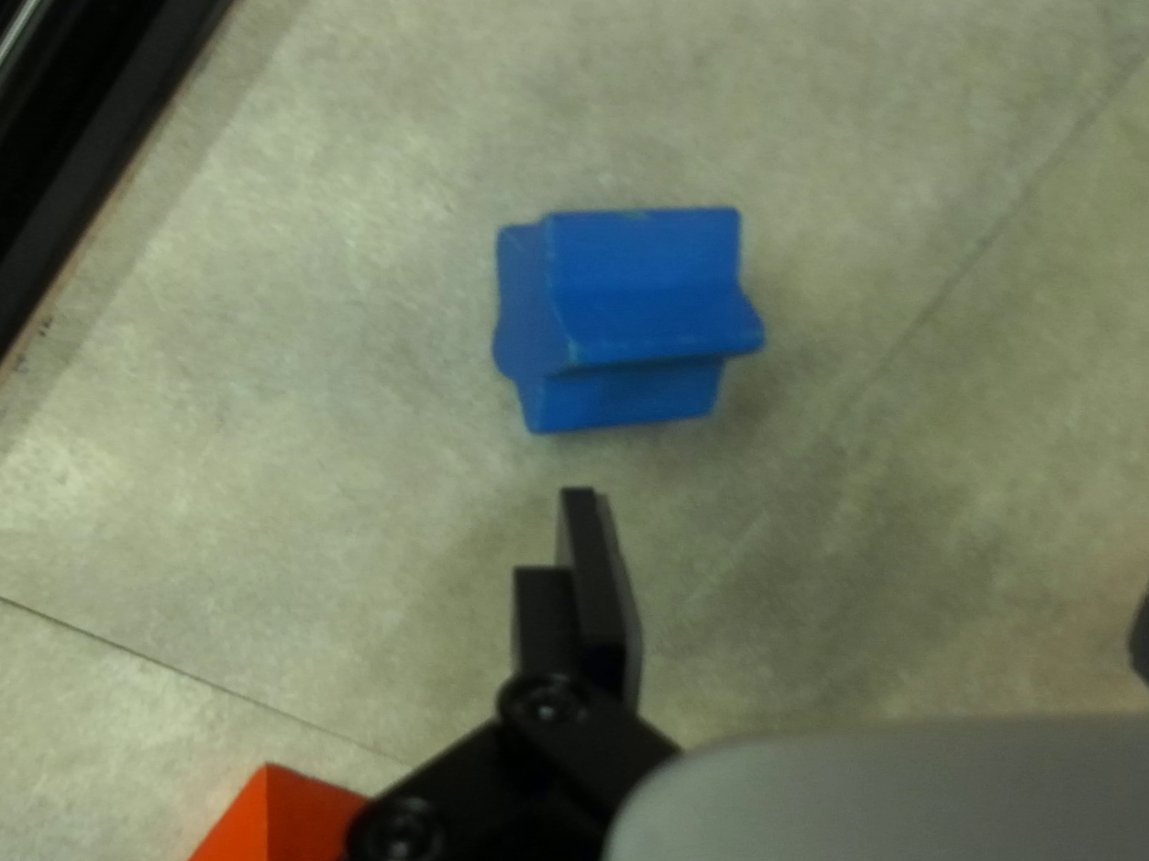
Sweeping your gaze down the frame from its upper edge, which would you notice first, the red block located at 268,851 or the blue block located at 629,317? Answer: the blue block
Of the red block located at 268,851 or the blue block located at 629,317, which would a right-moving sweep hit last? Answer: the blue block
To widen the gap between the blue block located at 629,317 and the red block located at 268,851, which way in the picture should the blue block located at 629,317 be slid, left or right? Answer: right
